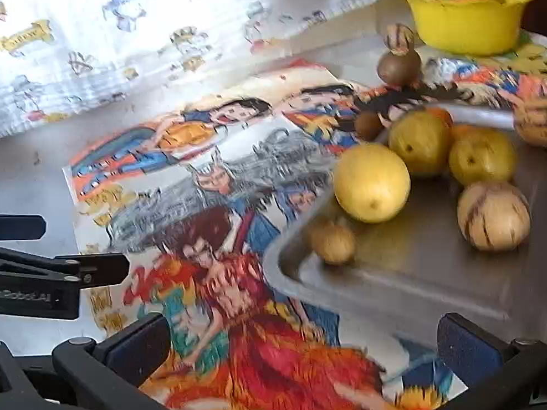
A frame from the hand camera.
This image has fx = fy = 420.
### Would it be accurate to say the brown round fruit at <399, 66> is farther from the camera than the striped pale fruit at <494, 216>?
yes

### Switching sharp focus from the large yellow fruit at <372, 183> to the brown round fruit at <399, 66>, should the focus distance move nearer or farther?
farther

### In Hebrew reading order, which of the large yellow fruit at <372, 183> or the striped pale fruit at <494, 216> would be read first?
the striped pale fruit

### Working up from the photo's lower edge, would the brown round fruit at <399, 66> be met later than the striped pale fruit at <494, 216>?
yes

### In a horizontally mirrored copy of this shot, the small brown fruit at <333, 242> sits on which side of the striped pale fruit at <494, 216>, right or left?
right

